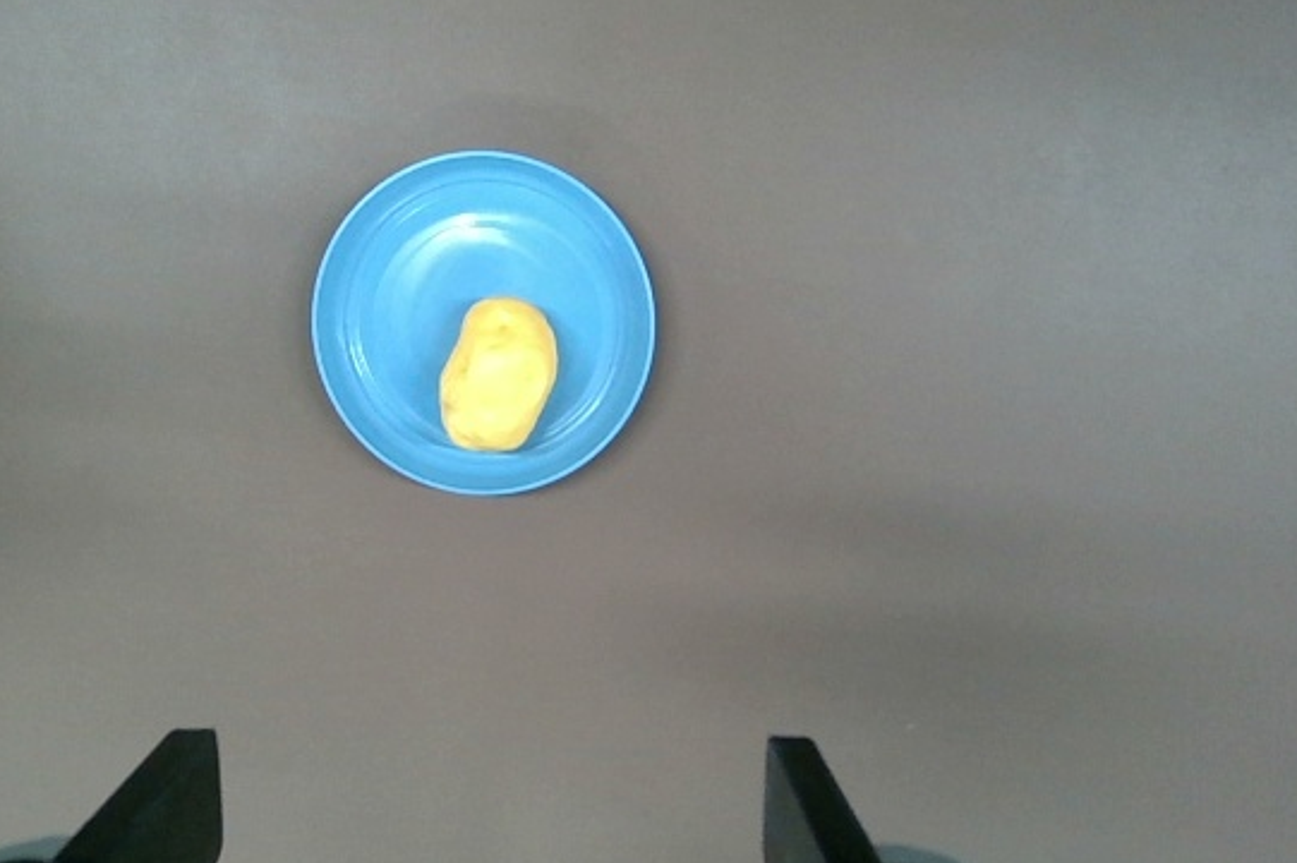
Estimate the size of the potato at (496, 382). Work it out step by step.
Physical span: about 8.9 cm
Edge pixels: (468, 450), (529, 304)
Span in the image = sqrt((529 - 468)^2 + (450 - 304)^2) = 158 px
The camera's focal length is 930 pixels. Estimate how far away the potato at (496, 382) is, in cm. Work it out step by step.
Distance = focal length * physical span / span in the image = 930 * 8.9 / 158 = 52.4 cm
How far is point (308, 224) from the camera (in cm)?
54.7
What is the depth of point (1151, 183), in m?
0.532
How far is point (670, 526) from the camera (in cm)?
57.2
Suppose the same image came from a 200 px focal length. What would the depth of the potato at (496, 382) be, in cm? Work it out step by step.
Distance = focal length * physical span / span in the image = 200 * 8.9 / 158 = 11.3 cm
